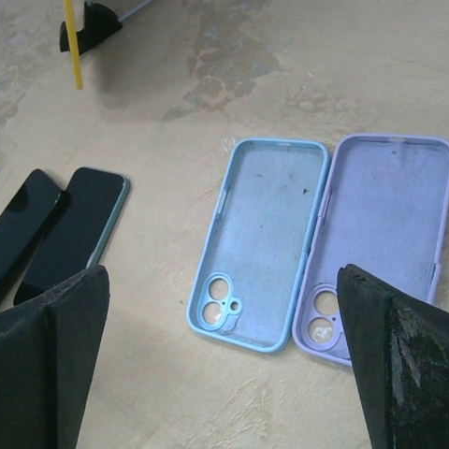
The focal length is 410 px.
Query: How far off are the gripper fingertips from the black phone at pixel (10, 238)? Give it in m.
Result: 0.325m.
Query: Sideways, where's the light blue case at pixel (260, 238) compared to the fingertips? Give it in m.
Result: Right: 0.025m.
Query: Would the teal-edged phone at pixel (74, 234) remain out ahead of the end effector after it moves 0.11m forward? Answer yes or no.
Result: Yes.
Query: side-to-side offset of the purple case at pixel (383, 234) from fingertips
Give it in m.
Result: Right: 0.101m.
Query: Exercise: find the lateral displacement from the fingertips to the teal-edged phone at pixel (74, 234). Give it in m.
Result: Left: 0.135m.
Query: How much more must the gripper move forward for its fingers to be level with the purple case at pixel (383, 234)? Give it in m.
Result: 0.078m.
